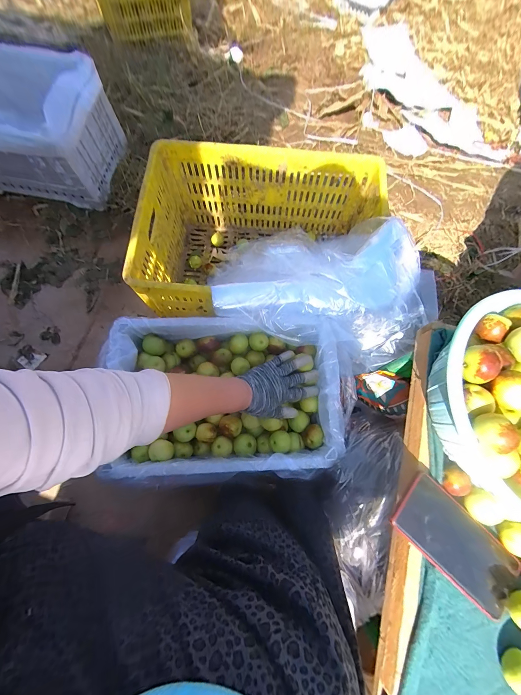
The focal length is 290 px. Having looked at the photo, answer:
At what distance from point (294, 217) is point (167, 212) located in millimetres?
354

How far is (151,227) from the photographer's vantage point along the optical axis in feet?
2.038

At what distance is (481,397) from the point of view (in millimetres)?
296

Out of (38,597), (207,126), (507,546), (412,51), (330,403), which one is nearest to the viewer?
(38,597)

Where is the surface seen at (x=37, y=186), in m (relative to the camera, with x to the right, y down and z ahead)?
(-0.671, -0.483, 0.859)

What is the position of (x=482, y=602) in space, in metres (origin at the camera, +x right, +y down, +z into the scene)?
(0.262, 0.301, 0.337)

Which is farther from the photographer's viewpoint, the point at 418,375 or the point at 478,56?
the point at 478,56

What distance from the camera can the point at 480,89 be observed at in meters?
1.413

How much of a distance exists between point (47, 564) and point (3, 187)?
109.3 cm

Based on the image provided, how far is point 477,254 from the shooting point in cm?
89.2

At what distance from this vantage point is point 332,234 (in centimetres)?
88.1

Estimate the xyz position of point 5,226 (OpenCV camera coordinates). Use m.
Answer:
(-0.792, -0.376, 0.890)

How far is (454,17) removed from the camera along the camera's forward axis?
163.5 centimetres

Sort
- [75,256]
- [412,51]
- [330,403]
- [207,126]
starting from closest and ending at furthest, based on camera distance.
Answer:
1. [330,403]
2. [75,256]
3. [207,126]
4. [412,51]

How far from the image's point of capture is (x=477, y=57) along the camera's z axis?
1517mm

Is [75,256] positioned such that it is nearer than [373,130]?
Yes

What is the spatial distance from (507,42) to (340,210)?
190.1 centimetres

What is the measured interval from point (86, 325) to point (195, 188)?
1.577 ft

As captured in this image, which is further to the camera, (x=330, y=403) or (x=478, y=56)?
(x=478, y=56)

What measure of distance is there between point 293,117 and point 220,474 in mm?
1252

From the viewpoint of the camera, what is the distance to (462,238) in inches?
35.46

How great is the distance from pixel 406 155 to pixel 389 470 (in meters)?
1.134

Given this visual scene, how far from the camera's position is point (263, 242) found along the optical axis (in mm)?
774
